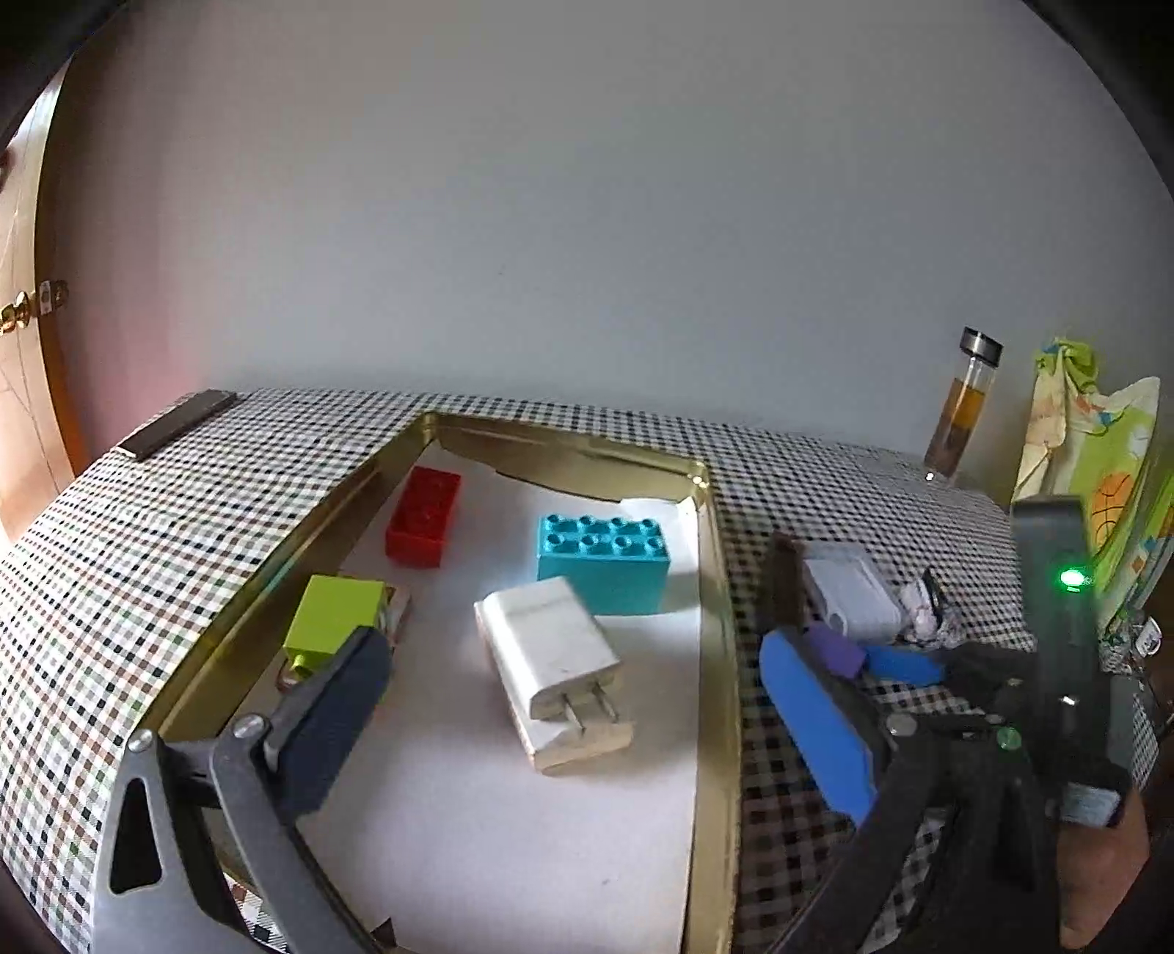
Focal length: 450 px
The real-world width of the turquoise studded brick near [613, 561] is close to 60 millimeters.
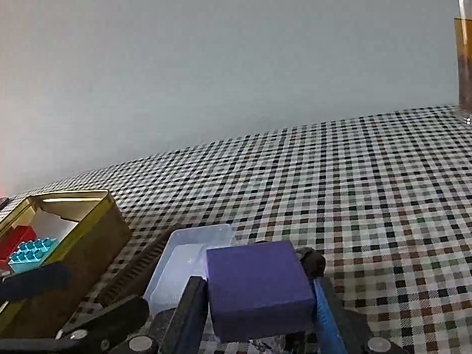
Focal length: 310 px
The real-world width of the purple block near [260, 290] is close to 34 millimeters.
